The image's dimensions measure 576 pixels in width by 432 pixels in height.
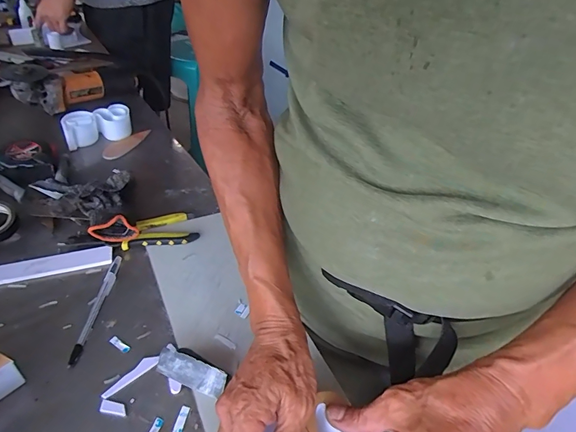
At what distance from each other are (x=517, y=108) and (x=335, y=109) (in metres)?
0.124

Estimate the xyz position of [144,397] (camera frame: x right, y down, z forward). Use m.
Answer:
(-0.141, 0.178, 0.374)

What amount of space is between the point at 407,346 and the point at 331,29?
0.943ft

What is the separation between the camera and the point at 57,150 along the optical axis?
651 mm

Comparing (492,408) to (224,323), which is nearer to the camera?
(492,408)

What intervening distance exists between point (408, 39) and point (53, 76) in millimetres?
796

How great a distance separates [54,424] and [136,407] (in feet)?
0.240

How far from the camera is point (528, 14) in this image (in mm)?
181

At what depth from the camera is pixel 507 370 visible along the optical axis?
290 mm

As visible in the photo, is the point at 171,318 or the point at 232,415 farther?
the point at 171,318

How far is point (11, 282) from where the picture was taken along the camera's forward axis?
45.2 centimetres

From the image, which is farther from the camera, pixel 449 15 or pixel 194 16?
pixel 194 16

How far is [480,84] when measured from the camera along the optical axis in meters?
0.209

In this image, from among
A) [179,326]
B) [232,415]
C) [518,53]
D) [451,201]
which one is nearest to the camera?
[518,53]

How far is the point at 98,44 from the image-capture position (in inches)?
44.05

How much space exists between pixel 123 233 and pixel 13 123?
560 mm

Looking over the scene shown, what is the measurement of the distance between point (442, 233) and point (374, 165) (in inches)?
2.58

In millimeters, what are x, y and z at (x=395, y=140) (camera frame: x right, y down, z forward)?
(75, -53, 287)

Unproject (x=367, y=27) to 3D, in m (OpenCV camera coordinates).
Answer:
(0.042, -0.102, 0.218)

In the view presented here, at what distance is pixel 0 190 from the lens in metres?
0.582

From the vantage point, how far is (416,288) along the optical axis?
309 millimetres

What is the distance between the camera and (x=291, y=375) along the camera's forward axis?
0.312 m

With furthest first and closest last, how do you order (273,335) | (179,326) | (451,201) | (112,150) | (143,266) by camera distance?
1. (112,150)
2. (143,266)
3. (179,326)
4. (273,335)
5. (451,201)
